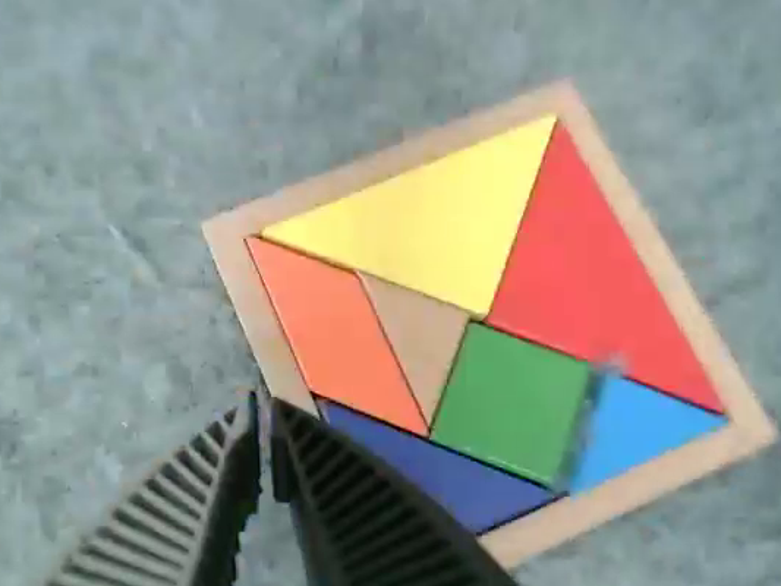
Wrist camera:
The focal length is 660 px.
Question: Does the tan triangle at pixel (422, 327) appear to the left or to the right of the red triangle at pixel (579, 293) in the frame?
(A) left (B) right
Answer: (A)

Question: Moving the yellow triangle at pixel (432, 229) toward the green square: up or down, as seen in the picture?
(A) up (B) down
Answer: (B)

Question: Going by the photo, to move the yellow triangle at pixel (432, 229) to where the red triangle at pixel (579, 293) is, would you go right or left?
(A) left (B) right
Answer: (B)

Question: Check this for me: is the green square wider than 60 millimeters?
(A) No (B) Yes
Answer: (A)

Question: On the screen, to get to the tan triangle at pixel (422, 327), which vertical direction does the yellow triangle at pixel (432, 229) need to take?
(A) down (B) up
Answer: (A)

